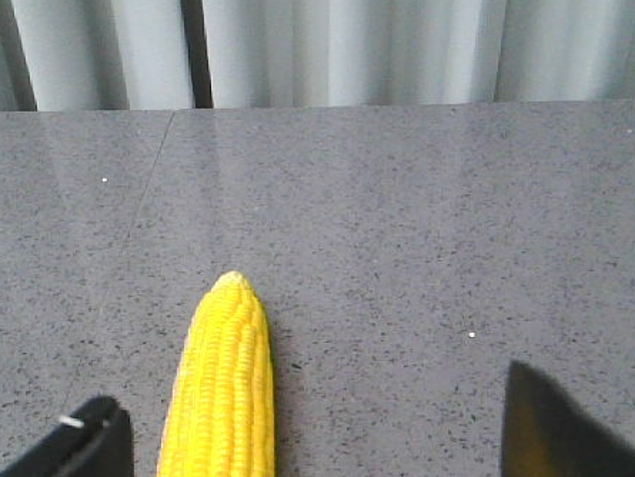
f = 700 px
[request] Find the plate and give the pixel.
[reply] I don't see the plate anywhere in the frame.
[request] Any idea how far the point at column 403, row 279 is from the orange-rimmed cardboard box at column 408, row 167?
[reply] I can't tell, because I don't see any orange-rimmed cardboard box.
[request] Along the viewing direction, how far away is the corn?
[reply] It's roughly 30.2 cm from the lens.
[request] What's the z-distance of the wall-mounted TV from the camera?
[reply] I can't tell, because I don't see any wall-mounted TV.
